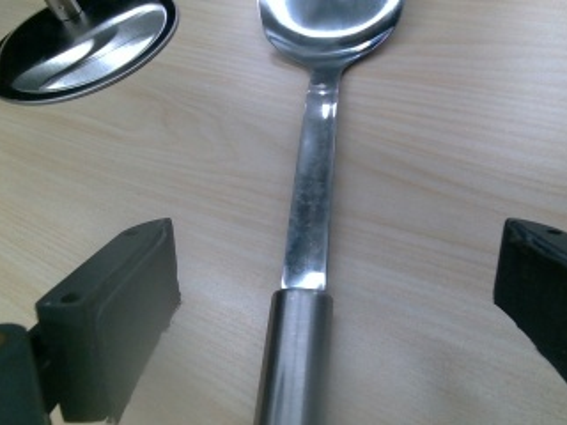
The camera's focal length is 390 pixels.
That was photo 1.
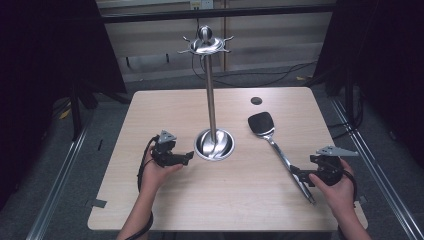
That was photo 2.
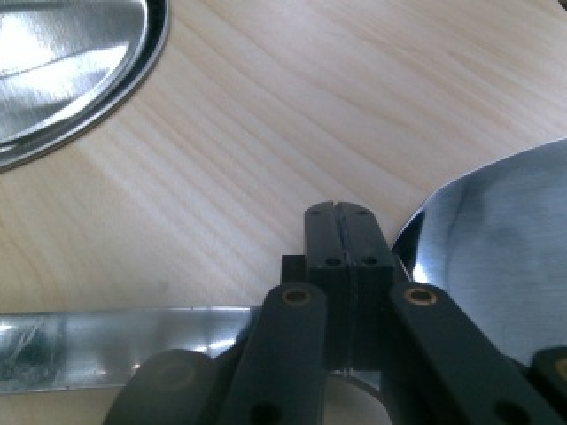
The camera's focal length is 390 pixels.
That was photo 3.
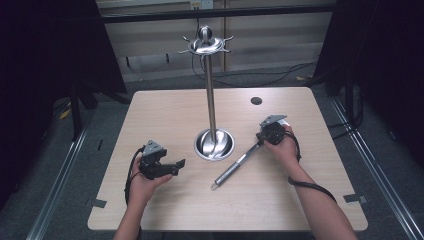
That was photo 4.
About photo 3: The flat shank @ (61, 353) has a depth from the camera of 7.7 cm.
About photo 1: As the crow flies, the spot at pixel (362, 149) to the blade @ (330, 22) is 9.6 cm.
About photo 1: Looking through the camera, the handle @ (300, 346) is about 12.5 cm away.
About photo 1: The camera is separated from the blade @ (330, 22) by 23.2 cm.
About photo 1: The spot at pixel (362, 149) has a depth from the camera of 18.9 cm.
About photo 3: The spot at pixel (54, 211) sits 11.6 cm from the camera.
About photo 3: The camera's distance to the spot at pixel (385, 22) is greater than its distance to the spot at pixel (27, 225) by 4.9 cm.
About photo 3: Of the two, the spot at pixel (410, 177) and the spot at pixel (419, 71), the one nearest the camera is the spot at pixel (410, 177).
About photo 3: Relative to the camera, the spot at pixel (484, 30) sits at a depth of 16.4 cm.
